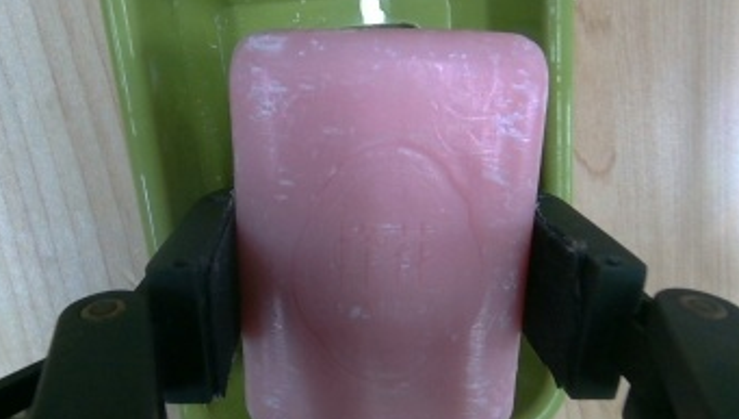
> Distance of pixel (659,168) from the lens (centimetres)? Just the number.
14.7
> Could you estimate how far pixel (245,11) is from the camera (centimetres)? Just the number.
10.7
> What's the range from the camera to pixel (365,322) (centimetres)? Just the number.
6.9
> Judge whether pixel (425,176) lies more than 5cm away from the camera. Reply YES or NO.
YES
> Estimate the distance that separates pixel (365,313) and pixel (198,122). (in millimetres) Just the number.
62
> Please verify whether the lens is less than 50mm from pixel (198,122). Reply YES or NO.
NO
